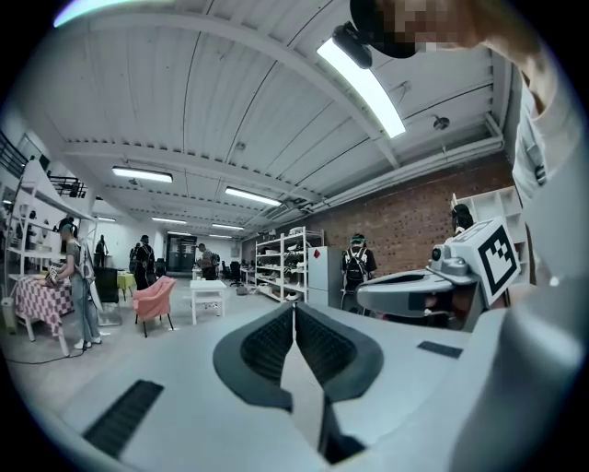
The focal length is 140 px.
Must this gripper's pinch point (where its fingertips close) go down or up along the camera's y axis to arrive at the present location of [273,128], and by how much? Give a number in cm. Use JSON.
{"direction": "up", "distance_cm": 143.9}

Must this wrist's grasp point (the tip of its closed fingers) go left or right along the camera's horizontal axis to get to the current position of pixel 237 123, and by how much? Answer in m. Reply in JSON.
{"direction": "left", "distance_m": 0.713}

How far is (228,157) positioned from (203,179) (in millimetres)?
1011

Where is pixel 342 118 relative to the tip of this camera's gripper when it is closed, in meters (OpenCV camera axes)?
(0.592, -1.479, 1.250)

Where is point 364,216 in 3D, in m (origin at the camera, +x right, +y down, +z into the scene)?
(1.429, -0.375, 2.609)

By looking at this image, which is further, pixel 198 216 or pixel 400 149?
pixel 198 216

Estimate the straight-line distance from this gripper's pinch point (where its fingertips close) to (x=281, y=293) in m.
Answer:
3.834

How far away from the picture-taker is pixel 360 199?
8.886 feet

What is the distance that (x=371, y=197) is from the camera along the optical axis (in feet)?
8.206

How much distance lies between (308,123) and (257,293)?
516.7cm

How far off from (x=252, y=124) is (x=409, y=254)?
2.998 metres

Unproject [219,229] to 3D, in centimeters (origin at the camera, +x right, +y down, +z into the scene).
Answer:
(-305.4, -23.5, 532.3)

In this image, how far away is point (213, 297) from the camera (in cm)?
212.8

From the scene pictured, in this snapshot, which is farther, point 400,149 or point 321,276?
point 321,276

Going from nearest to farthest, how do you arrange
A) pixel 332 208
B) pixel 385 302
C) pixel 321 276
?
1. pixel 385 302
2. pixel 321 276
3. pixel 332 208

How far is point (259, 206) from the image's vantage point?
13.811 feet

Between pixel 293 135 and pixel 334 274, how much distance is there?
2.474 m

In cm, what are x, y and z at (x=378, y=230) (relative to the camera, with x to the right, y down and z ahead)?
(157.8, -7.2, 235.5)

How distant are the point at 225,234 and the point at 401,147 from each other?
19.656 feet

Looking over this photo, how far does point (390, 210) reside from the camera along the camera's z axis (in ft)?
7.192

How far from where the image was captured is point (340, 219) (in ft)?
10.222

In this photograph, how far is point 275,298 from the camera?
3.887 metres

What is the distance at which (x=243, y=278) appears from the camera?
6.165 metres

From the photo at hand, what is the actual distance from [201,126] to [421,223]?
3509 mm

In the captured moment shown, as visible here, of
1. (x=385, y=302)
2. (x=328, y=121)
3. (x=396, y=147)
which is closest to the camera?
(x=385, y=302)

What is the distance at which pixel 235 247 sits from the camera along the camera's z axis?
230.11 inches
